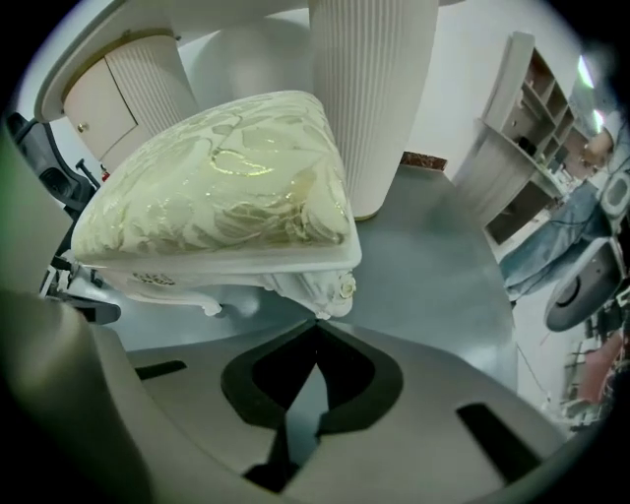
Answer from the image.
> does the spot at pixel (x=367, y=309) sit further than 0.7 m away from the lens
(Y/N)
N
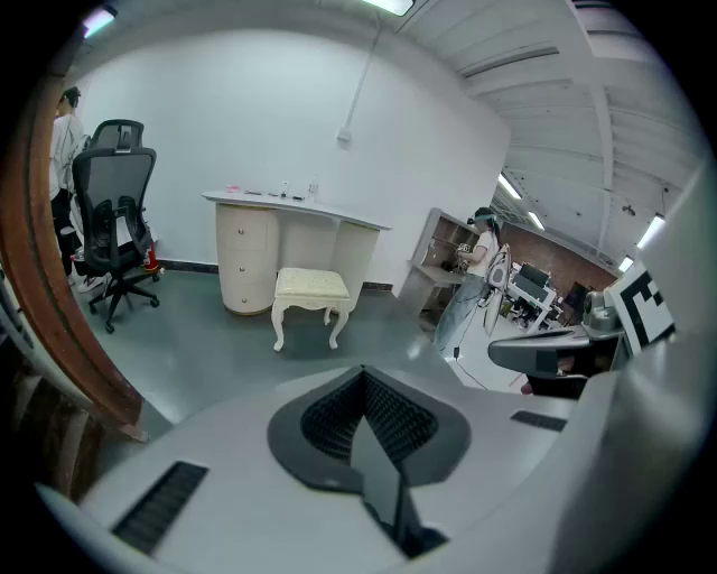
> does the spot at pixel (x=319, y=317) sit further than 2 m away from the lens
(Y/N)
N
